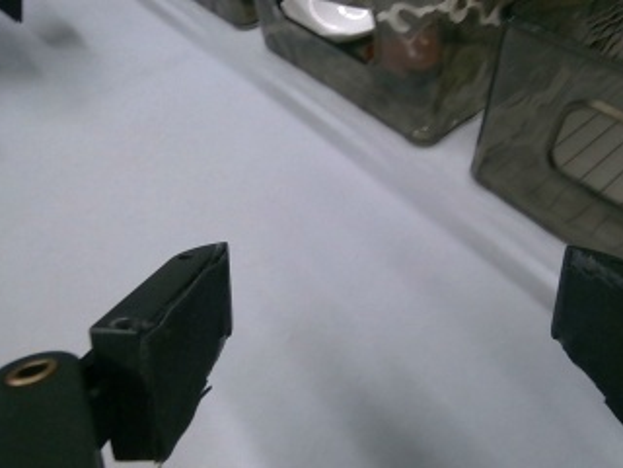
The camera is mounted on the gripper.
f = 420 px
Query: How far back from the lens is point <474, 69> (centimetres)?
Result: 18.9
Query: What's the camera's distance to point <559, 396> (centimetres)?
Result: 13.1
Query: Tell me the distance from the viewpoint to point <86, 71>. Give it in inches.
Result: 11.7
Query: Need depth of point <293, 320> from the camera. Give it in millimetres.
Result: 163
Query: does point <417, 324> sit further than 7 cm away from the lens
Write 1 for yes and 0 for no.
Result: 1
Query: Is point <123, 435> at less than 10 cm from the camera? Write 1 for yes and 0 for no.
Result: 1
